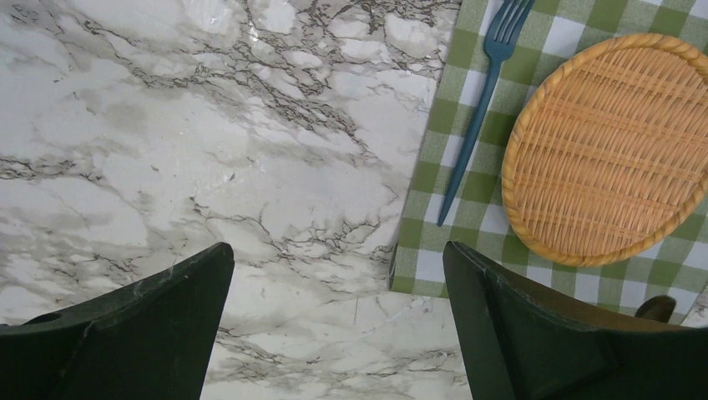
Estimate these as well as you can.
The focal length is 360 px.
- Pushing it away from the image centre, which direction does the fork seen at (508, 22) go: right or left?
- right
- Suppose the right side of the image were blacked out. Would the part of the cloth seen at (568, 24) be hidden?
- yes
